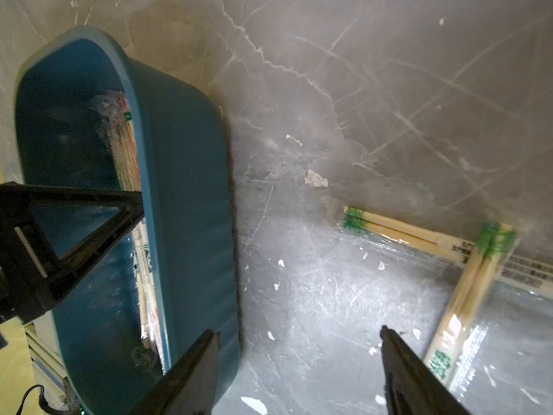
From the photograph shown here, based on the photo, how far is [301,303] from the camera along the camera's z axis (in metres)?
0.155

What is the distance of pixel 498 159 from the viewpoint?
9.2 centimetres

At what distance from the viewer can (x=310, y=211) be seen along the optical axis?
141 millimetres

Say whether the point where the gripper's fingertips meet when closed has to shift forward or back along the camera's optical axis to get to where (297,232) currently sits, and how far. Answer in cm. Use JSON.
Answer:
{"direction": "forward", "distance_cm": 5.4}

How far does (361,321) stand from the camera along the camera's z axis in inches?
5.29

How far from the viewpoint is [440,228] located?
0.350 feet

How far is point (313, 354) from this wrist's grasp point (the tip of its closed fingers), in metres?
0.076

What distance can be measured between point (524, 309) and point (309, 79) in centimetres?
14.4

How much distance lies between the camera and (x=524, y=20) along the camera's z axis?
0.273 ft

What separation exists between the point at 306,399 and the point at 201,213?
14.3 centimetres

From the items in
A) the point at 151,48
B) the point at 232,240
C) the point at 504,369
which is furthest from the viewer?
the point at 151,48

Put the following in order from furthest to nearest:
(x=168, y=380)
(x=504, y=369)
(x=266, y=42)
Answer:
(x=266, y=42) → (x=504, y=369) → (x=168, y=380)

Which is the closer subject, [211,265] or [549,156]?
[549,156]

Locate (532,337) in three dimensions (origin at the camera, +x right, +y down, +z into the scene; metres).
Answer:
(0.111, 0.053, 0.094)

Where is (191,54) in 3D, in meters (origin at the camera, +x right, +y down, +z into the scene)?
(-0.061, -0.104, 0.173)

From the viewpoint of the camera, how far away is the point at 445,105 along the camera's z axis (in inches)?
3.92

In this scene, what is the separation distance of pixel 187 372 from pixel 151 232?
6.5cm

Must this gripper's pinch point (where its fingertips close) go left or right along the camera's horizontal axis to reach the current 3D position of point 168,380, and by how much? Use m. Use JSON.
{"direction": "left", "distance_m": 0.039}

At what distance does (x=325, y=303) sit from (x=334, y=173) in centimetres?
7.6

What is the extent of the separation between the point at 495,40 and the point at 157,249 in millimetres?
170

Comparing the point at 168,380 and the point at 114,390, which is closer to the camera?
the point at 168,380

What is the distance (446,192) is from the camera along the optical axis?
4.07 inches

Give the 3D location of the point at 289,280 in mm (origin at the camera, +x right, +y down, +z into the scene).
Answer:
(10, 46, 157)

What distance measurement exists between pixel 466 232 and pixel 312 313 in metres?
0.097

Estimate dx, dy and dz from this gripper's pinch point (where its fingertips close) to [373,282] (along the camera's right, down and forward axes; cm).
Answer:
(4.8, -1.2, 3.2)

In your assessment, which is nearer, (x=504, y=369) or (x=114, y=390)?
(x=504, y=369)

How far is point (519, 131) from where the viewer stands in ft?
0.288
